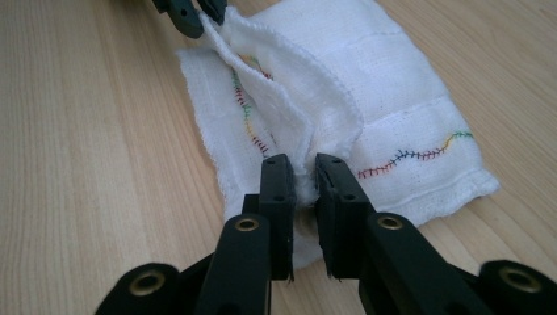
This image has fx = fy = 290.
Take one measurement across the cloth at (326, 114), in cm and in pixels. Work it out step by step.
Real span ≈ 12.6 cm
Endpoints: (210, 155), (437, 75)
Apparent span = √((437 − 210)² + (155 − 75)²) = 241 px
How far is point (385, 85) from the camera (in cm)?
14.1
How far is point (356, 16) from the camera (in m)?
0.160
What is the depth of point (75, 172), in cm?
14.1
